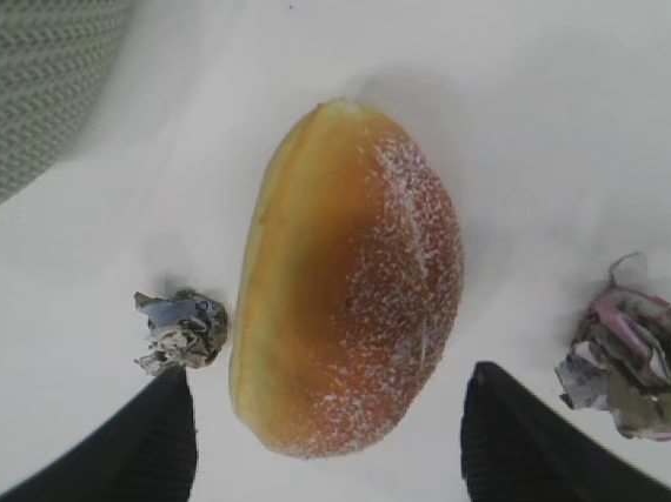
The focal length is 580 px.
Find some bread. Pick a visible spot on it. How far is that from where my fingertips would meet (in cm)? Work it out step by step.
Where the fingertips would meet: at (324, 381), depth ≈ 12.1 cm
Bread: at (349, 276), depth ≈ 14.0 cm
Forward = object depth − fingertip depth = 14.0 − 12.1 = 1.9 cm
Right of the fingertips ≈ 0.6 cm
Down from the fingertips ≈ -2.1 cm
Distance = √(forward² + right² + down²) = √(1.9² + 0.6² + (-2.1)²) = 2.9 cm
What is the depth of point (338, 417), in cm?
15.6
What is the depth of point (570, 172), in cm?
17.2
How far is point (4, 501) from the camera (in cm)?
7.3
